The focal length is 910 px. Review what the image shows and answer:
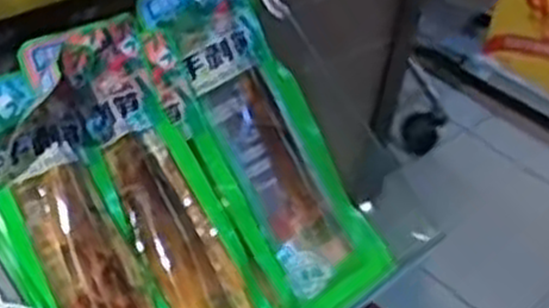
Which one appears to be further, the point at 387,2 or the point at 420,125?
the point at 420,125

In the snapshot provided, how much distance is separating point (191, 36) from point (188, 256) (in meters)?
0.156

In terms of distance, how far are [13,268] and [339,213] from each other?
256mm

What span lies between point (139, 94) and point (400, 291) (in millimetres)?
1692

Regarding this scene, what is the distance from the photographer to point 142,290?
572 mm

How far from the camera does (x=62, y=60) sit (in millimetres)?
588

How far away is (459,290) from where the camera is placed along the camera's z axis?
2.328 metres

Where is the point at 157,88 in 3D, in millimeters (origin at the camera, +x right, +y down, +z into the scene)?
(-82, -46, 636)

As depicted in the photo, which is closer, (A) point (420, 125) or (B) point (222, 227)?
(B) point (222, 227)

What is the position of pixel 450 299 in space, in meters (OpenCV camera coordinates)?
(0.440, 0.363, 2.293)

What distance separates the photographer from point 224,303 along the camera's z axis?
1.980 ft

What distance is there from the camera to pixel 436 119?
2.764 metres

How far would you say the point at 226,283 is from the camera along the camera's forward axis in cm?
61.3

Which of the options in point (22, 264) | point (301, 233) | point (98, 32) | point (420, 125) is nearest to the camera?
point (22, 264)

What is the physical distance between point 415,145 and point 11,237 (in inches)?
92.51

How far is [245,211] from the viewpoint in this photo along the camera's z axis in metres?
0.643

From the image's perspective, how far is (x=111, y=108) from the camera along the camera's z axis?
2.017 feet

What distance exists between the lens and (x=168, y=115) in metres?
0.635

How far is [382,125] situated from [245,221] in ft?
2.290

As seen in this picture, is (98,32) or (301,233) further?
(301,233)

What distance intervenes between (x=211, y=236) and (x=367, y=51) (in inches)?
27.45

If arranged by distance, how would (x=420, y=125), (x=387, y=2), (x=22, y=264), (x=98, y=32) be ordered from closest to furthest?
(x=22, y=264) → (x=98, y=32) → (x=387, y=2) → (x=420, y=125)

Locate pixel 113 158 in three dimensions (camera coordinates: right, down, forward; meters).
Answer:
(-0.108, 0.003, 0.609)
